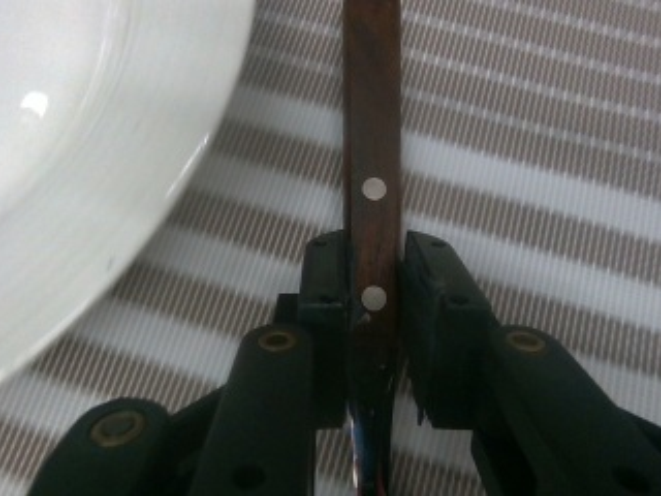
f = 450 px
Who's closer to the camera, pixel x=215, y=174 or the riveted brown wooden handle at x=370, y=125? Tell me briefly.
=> Looks like the riveted brown wooden handle at x=370, y=125.
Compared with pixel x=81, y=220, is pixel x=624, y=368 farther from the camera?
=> Yes
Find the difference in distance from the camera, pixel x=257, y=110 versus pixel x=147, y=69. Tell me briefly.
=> 1.1 inches.
